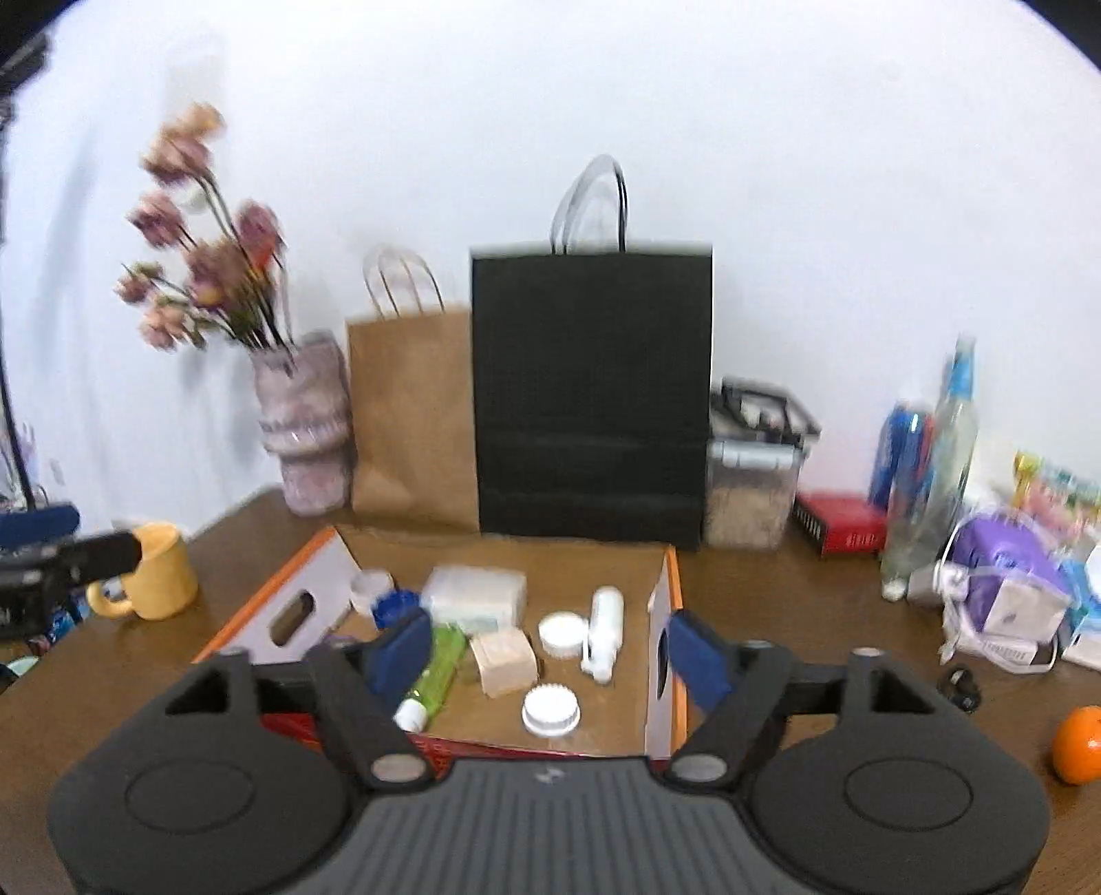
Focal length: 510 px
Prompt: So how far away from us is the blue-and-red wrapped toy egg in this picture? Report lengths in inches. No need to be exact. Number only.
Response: Blue-and-red wrapped toy egg not visible

Prompt: Where in the image can you see a red box?
Response: (840, 531)

Prompt: The beige cube — depth? Report lengths in inches. No need to be exact. Number only.
Response: 14

Prompt: Find the white bottle. Give the pixel, then the depth in inches.
Response: (603, 630), 16 inches

Prompt: Find the brown paper bag. Give the pixel, then the depth in inches.
Response: (413, 420), 25 inches

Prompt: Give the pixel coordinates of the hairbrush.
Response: Not in frame

